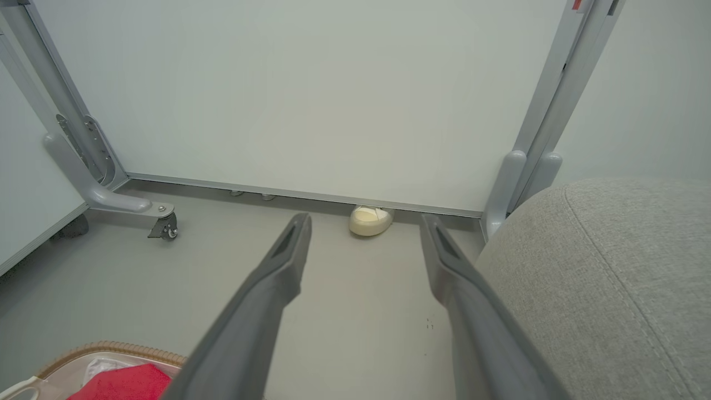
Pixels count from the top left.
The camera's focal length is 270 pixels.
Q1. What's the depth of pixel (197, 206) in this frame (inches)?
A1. approximately 28.9 inches

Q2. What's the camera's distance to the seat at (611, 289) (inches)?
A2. approximately 7.2 inches

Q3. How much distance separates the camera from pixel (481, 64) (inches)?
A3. approximately 17.3 inches

